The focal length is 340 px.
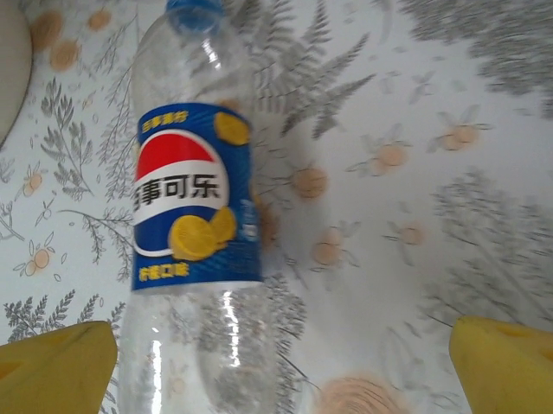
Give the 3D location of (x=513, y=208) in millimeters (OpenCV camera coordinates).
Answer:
(109, 1, 153)

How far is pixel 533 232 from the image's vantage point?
148mm

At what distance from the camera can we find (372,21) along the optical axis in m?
0.198

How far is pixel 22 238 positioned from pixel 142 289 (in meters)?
0.157

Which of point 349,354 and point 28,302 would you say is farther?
point 28,302

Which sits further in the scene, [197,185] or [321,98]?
[321,98]

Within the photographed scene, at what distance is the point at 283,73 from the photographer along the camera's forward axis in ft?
0.672

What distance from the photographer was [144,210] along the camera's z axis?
13.5 cm

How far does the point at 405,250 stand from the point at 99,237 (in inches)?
7.07

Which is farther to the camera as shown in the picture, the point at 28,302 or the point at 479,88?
the point at 28,302

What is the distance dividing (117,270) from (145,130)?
9.7 cm

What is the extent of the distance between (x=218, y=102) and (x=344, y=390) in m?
0.143

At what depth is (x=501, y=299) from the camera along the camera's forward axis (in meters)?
0.145

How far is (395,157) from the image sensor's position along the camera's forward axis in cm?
17.3

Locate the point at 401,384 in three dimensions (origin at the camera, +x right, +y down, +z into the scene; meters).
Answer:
(0.055, 0.078, 0.147)

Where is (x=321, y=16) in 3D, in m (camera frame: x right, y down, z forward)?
(0.028, -0.118, 0.208)

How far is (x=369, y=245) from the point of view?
166 millimetres

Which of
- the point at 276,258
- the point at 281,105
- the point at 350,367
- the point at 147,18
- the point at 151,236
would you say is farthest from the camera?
the point at 147,18

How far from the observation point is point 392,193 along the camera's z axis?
0.170 metres

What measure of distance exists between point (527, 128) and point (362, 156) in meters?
0.079

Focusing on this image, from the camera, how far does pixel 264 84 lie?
8.14 inches

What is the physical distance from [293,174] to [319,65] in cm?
6.9

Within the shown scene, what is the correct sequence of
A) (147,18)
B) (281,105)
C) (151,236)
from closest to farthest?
(151,236) < (281,105) < (147,18)
